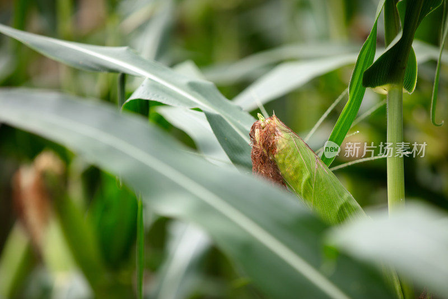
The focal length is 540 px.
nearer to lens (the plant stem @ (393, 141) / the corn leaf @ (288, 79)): The plant stem.
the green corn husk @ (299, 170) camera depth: 512 mm.
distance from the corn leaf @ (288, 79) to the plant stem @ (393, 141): 288 mm.
